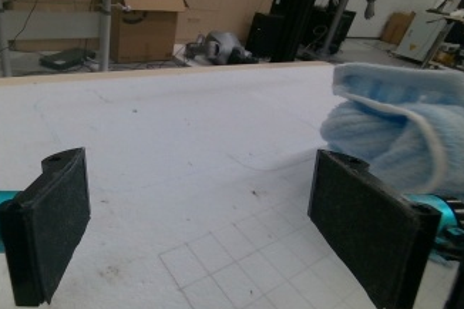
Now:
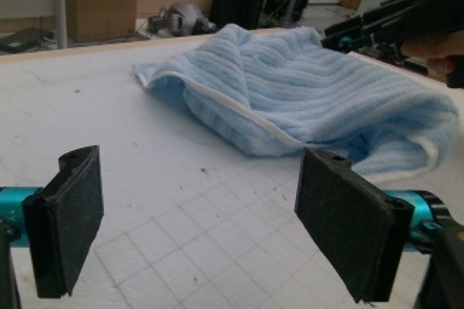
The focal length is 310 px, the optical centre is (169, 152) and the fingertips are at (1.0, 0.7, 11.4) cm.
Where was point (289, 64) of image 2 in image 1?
[332, 98]
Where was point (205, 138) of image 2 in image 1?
[255, 164]
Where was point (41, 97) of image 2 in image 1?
[104, 114]
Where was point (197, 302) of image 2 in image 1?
out of view
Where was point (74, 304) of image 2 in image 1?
[145, 301]
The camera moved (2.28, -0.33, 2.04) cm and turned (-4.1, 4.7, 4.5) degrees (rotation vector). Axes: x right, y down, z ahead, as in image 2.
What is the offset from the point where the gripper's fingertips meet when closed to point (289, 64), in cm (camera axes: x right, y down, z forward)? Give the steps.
In image 1: (332, 98)
Lens distortion: small
Corrected for the turn = (332, 98) rotated by (4.1, -4.7, -4.5) degrees = (298, 66)
Parallax in x = 298 - 289 = 9 px, too small to triangulate
Depth by eye ≈ 31.6 cm
Right of the camera = (x - centre x) * depth / focal length = (289 - 169) * 31.6 / 310 = 12.2 cm
Down from the camera = (y - centre y) * depth / focal length = (64 - 152) * 31.6 / 310 = -9.0 cm
Offset = (right, down, depth) - fingertips = (12.2, -9.0, 31.6) - (1.0, 0.7, 11.4) = (11.2, -9.7, 20.2) cm
Between the fingers? no
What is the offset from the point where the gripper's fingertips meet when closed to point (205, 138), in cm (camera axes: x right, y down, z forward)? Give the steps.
In image 1: (255, 164)
Lens distortion: small
Corrected for the turn = (255, 164) rotated by (4.1, -4.7, -4.5) degrees = (228, 136)
Parallax in x = 228 - 205 = 23 px
Pixels from centre = 228 - 169 = 59 px
Depth = (focal length * move right - pixels from centre * move ahead) / parallax = (310 * 2.28 - 59 * 2.04) / 23 = (706.8 - 120.36) / 23 = 586.44 / 23 = 25.5 cm
Right of the camera = (x - centre x) * depth / focal length = (205 - 169) * 25.5 / 310 = 3.0 cm
Down from the camera = (y - centre y) * depth / focal length = (138 - 152) * 25.5 / 310 = -1.2 cm
Offset = (right, down, depth) - fingertips = (3.0, -1.2, 25.5) - (1.0, 0.7, 11.4) = (2.0, -1.9, 14.1) cm
Between the fingers? no
